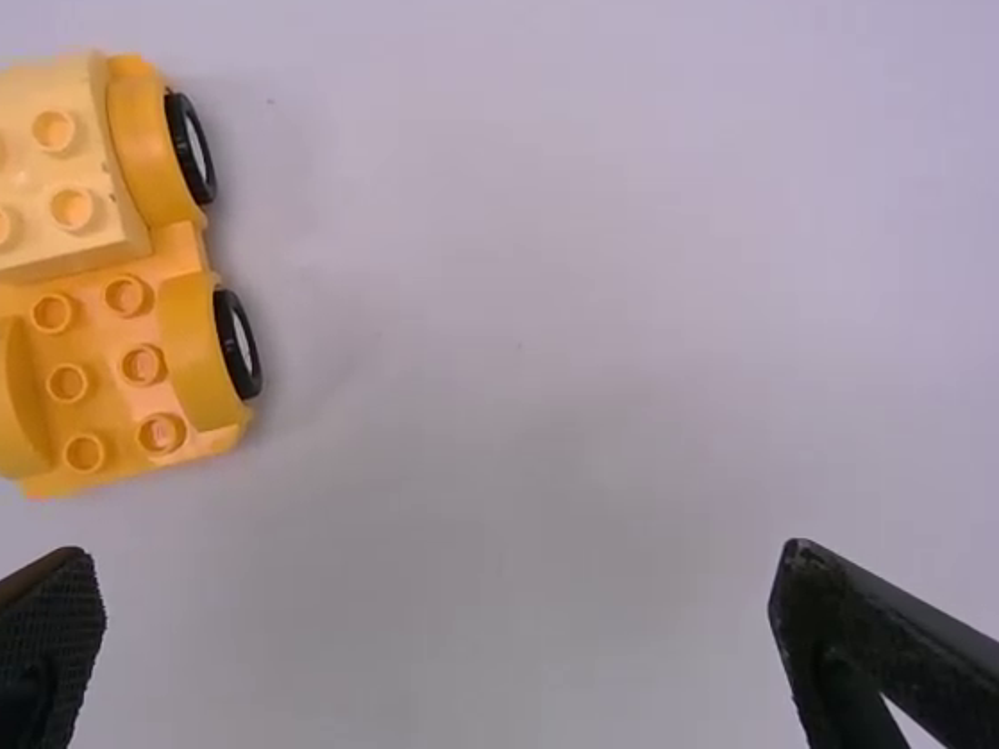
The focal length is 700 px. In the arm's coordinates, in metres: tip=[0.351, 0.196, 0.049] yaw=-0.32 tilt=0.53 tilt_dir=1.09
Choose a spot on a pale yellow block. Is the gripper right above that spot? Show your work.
Pale yellow block: pixel (43, 204)
Where the gripper would land: (405, 488)
Gap right in the image ≈ -0.074 m
Gap up in the image ≈ 0.064 m
Image right, in the arm's axes = (cos(yaw), sin(yaw)) = (cos(-0.32), sin(-0.32)) = (0.949, -0.315)
Image up, in the arm's axes = (-sin(yaw), cos(yaw)) = (0.315, 0.949)
Move = gap right × image right + gap up × image up = -0.074 × (0.949, -0.315) + 0.064 × (0.315, 0.949) = (-0.050, 0.084) m
Goal = tip + move = (0.351, 0.196) + (-0.050, 0.084) = (0.301, 0.280) m
Length of the move = √((-0.050)² + 0.084²) = 0.098 m
Lined up (within 0.02 m)? 0.098 ≥ 0.02, so no
